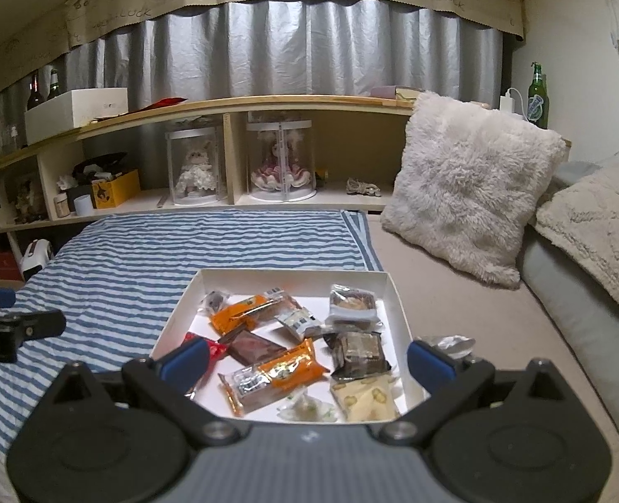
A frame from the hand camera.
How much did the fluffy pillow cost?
The photo can't show what the pillow cost.
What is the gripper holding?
The gripper doesn't appear to be holding anything.
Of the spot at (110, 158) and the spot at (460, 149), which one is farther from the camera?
the spot at (110, 158)
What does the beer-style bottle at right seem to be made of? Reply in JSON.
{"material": "glass"}
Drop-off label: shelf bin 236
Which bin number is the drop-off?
Shelf bin 236
